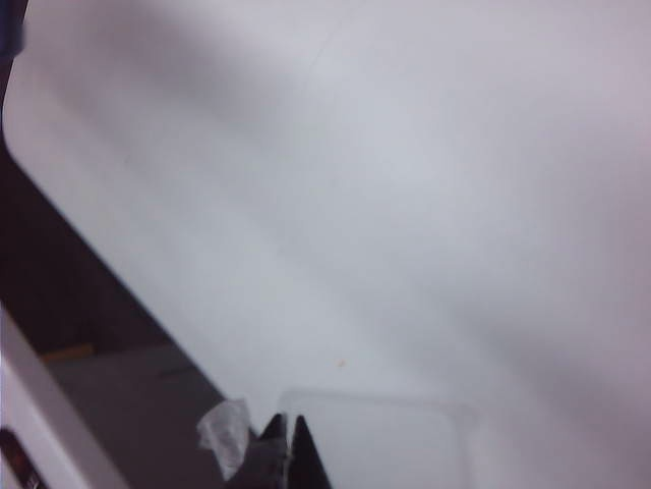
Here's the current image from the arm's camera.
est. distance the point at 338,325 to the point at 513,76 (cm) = 16.4
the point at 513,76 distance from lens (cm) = 22.4
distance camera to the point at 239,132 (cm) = 31.3
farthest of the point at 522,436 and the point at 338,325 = point at 338,325
